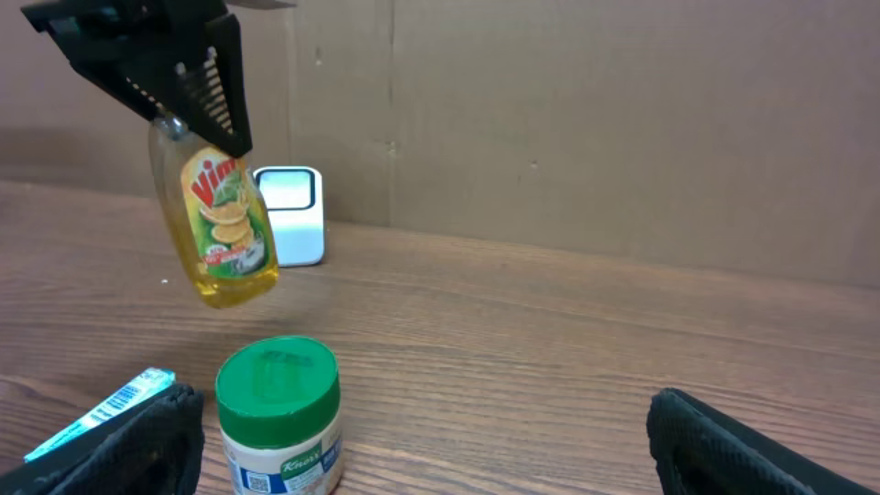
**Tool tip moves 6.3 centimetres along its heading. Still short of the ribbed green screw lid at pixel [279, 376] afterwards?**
Yes.

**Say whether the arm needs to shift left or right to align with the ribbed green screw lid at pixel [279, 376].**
Left.

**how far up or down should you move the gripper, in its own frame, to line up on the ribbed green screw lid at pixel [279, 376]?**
Down by 9.7 centimetres.

